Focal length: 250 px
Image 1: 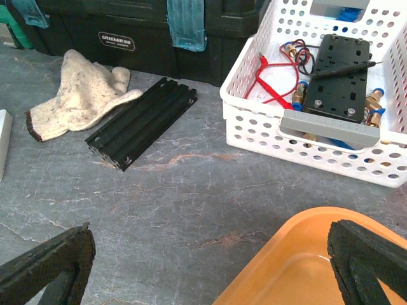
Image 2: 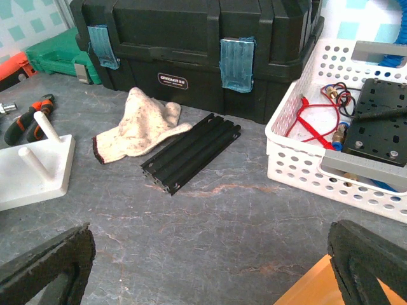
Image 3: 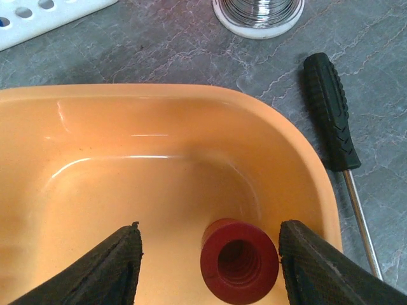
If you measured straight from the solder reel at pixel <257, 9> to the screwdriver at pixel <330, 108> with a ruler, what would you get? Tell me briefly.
That's roughly 7.8 centimetres.
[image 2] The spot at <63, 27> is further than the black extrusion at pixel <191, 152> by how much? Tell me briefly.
by 36.1 centimetres
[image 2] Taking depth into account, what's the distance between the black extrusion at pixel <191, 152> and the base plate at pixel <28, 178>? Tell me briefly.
roughly 22.9 centimetres
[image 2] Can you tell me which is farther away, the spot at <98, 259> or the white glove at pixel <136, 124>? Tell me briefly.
The white glove at pixel <136, 124> sits farther back.
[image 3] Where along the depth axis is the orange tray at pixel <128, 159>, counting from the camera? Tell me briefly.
I'd say 15.0 centimetres.
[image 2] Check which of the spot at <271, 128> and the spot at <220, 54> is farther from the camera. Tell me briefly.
The spot at <220, 54>, I'd say.
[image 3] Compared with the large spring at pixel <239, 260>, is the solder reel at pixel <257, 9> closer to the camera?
no
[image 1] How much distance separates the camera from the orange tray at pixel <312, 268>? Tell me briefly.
About 21.0 centimetres.
